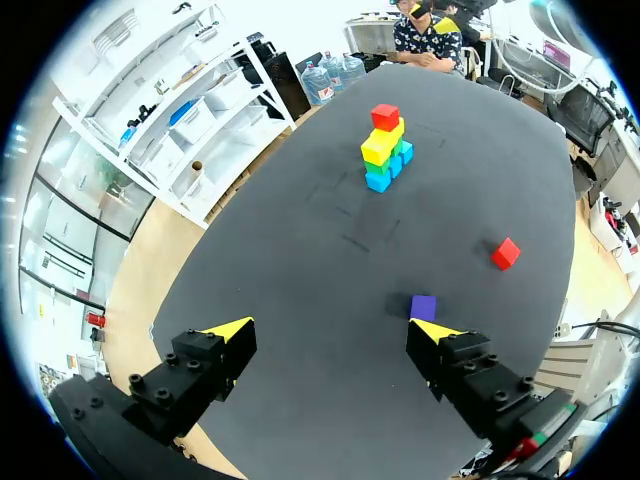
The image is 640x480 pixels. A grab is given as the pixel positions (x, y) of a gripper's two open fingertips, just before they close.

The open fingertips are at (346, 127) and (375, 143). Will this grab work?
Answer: No

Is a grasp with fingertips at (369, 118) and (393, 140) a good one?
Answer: Yes

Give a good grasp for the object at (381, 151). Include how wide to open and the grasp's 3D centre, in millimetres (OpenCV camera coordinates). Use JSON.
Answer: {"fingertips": [[363, 126], [406, 132]], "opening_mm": 68, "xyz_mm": [82, -173, 273]}

